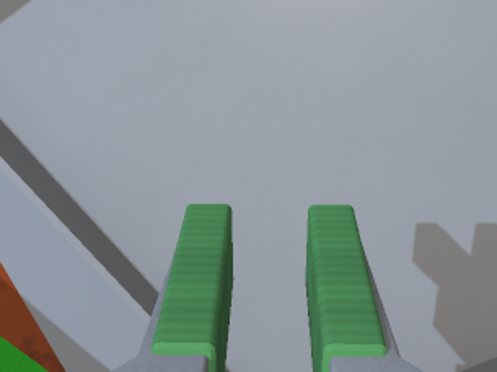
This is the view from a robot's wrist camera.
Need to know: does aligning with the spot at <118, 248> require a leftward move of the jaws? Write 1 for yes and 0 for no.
1

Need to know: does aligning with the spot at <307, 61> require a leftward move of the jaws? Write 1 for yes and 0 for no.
0

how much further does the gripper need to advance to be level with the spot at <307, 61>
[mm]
Approx. 103 mm.

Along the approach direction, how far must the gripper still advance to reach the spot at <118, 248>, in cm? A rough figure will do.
Looks like 11 cm.

